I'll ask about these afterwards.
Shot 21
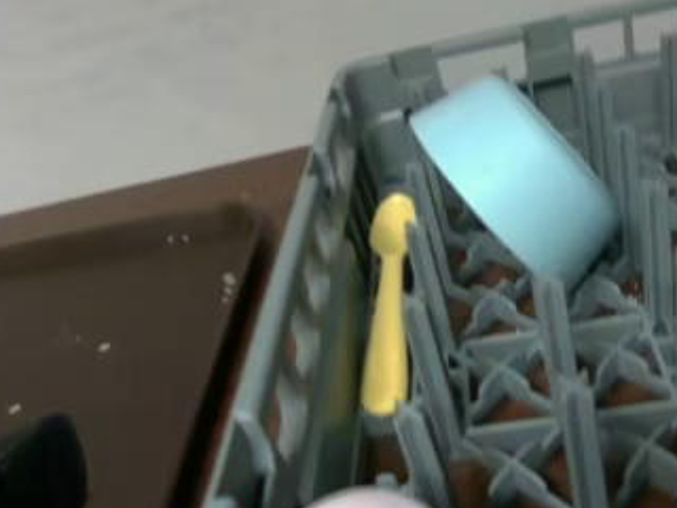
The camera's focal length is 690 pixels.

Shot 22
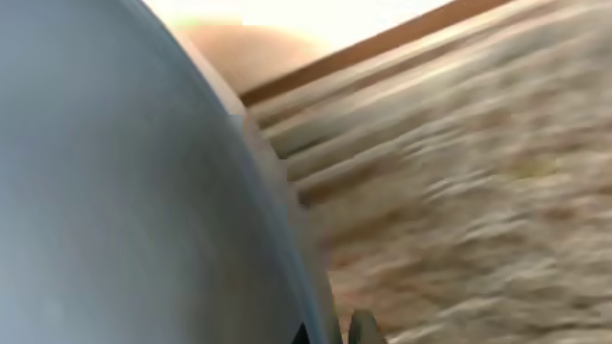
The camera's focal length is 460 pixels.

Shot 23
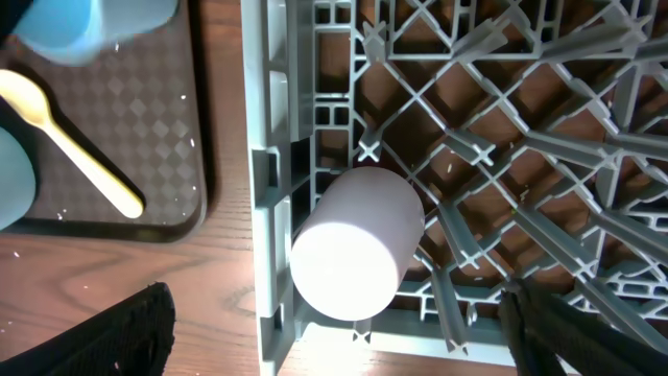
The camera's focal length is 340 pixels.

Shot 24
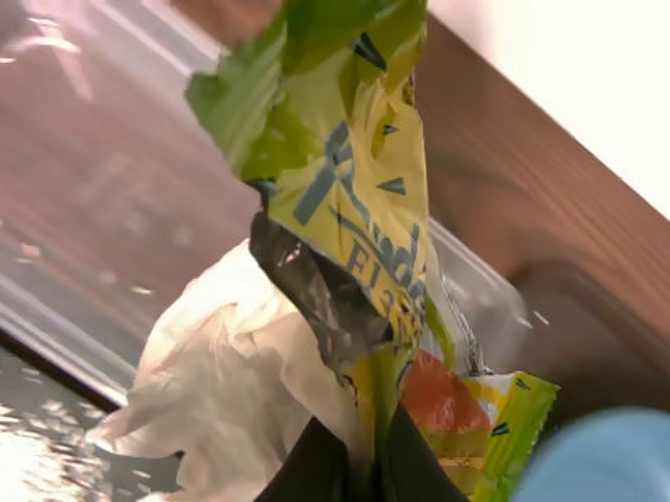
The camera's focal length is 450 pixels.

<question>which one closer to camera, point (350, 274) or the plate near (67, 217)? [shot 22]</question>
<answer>The plate near (67, 217)</answer>
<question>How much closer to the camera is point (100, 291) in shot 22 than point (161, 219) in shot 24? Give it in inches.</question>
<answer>5.7 in</answer>
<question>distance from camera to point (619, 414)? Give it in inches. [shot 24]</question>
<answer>About 11.4 in</answer>
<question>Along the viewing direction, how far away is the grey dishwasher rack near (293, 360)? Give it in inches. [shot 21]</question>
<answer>About 10.8 in</answer>
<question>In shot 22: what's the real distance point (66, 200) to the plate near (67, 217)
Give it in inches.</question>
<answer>About 0.2 in</answer>
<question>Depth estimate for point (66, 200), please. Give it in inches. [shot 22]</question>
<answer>About 4.9 in</answer>
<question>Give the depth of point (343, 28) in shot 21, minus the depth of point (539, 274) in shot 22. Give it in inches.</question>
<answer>7.1 in</answer>
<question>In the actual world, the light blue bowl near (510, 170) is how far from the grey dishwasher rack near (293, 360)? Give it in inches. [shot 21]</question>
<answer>About 4.9 in</answer>
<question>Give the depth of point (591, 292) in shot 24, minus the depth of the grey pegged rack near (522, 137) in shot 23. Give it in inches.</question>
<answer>3.6 in</answer>
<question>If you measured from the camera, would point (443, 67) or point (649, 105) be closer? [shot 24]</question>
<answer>Point (649, 105)</answer>
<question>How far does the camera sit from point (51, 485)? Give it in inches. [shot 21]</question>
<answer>About 3.7 in</answer>
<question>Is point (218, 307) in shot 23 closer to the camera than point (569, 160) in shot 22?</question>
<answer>Yes</answer>
